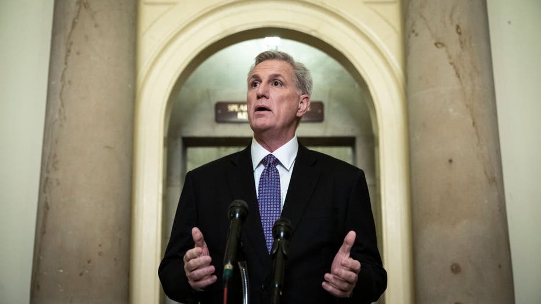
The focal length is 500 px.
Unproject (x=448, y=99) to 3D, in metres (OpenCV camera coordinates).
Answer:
(1.17, -0.35, 3.31)

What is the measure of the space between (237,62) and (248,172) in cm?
416

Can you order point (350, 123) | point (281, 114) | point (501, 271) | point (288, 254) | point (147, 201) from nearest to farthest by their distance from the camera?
1. point (288, 254)
2. point (281, 114)
3. point (501, 271)
4. point (147, 201)
5. point (350, 123)

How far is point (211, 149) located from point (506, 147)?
4.91 meters

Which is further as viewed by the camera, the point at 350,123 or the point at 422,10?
the point at 350,123

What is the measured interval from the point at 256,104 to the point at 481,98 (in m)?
1.79

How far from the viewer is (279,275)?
140 centimetres

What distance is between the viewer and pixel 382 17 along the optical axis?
12.9 ft

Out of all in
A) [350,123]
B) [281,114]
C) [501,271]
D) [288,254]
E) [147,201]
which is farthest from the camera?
[350,123]

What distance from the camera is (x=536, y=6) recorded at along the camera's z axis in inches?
148

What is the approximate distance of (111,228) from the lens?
3.27 metres

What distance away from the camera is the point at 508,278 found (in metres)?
3.09

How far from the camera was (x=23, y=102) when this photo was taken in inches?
146

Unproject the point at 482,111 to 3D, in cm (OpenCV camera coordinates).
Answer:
(138, -26, 328)

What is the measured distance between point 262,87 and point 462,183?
63.3 inches

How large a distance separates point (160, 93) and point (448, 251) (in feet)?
7.65

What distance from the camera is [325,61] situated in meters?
6.08

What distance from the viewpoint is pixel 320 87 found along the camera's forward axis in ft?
19.7

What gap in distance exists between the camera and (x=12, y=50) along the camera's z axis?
12.4 ft

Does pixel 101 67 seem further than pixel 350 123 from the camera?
No

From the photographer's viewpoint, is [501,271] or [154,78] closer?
[501,271]

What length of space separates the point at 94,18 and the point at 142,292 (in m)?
1.94

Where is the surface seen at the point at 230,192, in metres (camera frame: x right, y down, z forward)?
(-0.17, 0.17, 2.12)
